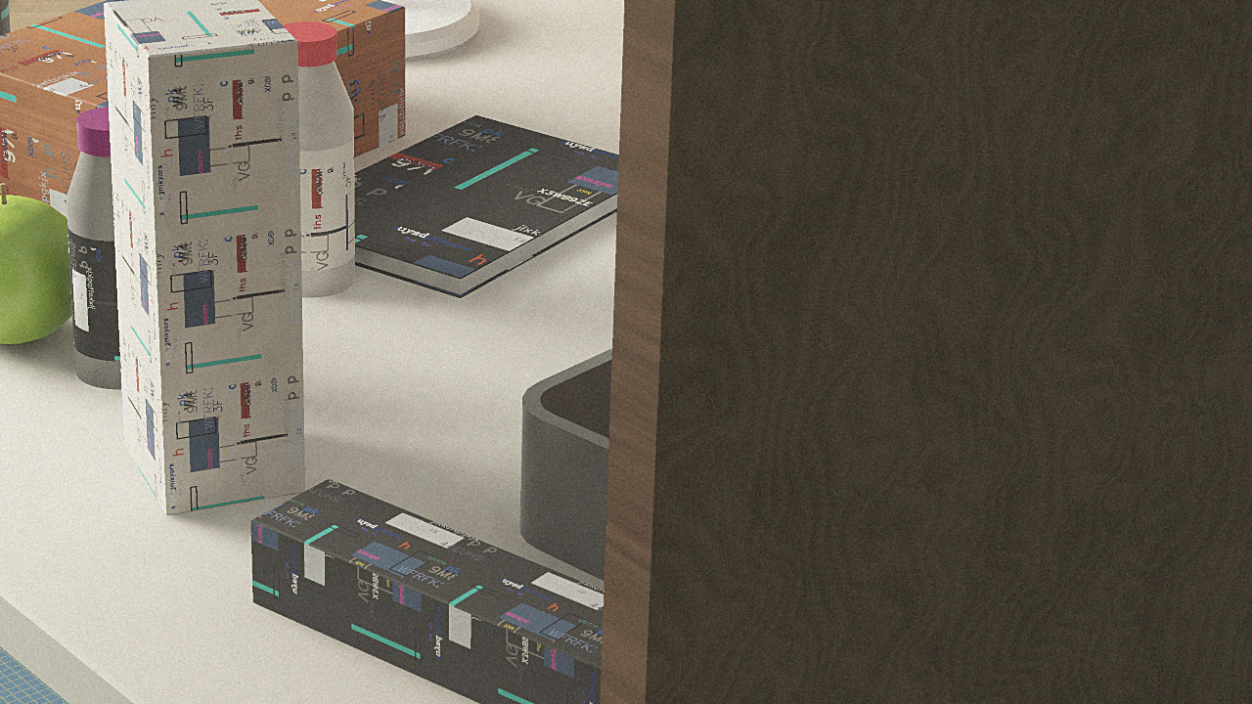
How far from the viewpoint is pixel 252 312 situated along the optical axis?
1.24m

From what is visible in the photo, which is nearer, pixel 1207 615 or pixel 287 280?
pixel 1207 615

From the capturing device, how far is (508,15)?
6.144 feet

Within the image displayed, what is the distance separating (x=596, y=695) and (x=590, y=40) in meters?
0.81

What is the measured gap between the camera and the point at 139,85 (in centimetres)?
118.8

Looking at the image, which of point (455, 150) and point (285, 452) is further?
point (455, 150)

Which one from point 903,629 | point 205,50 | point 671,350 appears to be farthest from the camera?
point 205,50

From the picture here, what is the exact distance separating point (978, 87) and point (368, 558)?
1.320ft

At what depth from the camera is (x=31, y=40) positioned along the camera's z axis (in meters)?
1.57

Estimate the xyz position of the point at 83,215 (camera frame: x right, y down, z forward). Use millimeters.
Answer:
(-250, -63, 1333)

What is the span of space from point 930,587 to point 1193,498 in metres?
0.13

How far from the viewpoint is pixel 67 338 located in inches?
55.77

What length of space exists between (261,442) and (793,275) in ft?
1.61

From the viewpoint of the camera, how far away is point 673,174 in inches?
30.47

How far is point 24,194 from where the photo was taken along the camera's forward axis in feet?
5.06

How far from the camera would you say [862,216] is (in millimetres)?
831

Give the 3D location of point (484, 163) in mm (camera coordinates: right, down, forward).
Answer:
(-79, -105, 1609)

